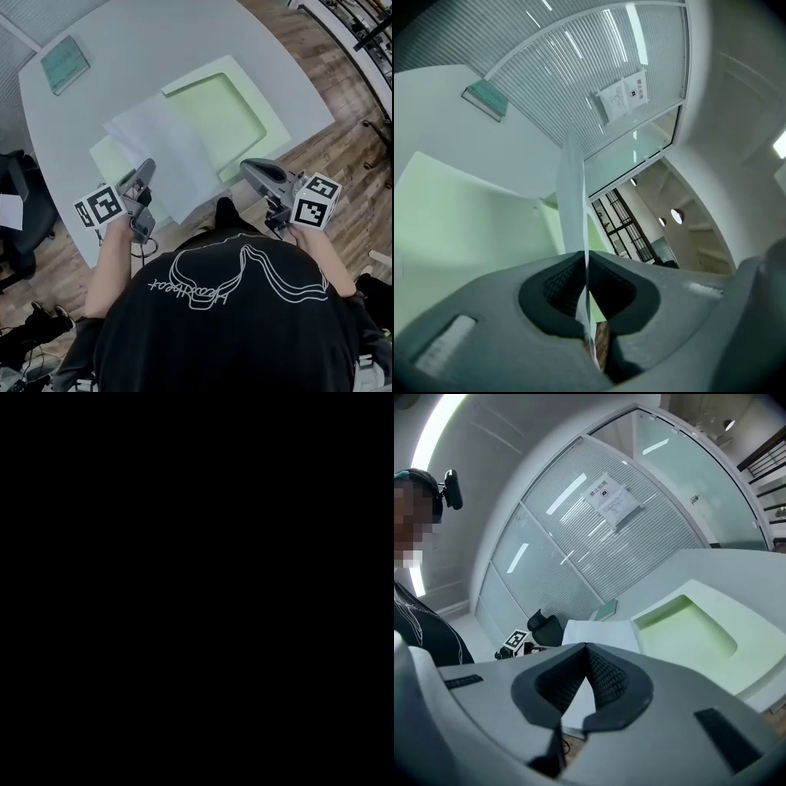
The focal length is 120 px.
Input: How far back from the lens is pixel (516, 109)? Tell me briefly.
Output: The camera is 51.2 centimetres from pixel (516, 109).
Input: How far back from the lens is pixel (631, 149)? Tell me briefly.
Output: The camera is 163.3 centimetres from pixel (631, 149).
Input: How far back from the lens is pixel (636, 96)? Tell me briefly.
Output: The camera is 79.1 centimetres from pixel (636, 96).
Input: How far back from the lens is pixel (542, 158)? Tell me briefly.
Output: The camera is 49.4 centimetres from pixel (542, 158).
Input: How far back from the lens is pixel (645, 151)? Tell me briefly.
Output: The camera is 178.7 centimetres from pixel (645, 151).
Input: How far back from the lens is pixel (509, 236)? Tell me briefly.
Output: The camera is 17.6 centimetres from pixel (509, 236).
